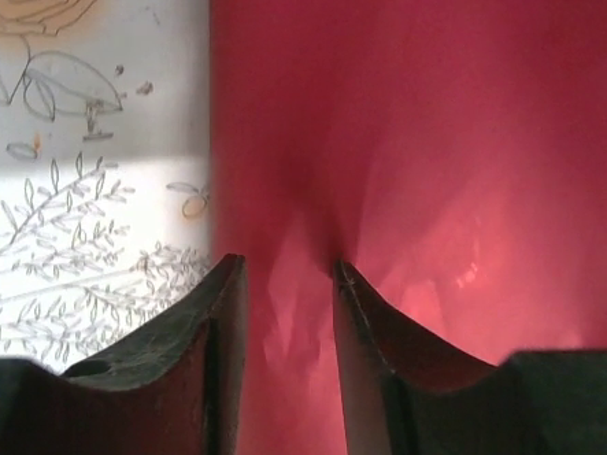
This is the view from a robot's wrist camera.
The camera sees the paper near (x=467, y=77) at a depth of 159mm.
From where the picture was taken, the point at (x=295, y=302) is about 175mm away.
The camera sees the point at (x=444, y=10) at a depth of 147mm.
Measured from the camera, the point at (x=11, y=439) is 34mm away.
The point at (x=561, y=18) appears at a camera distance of 156mm.
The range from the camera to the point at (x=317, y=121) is 151mm.
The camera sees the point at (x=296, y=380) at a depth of 188mm.
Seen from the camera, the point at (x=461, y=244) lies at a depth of 185mm.
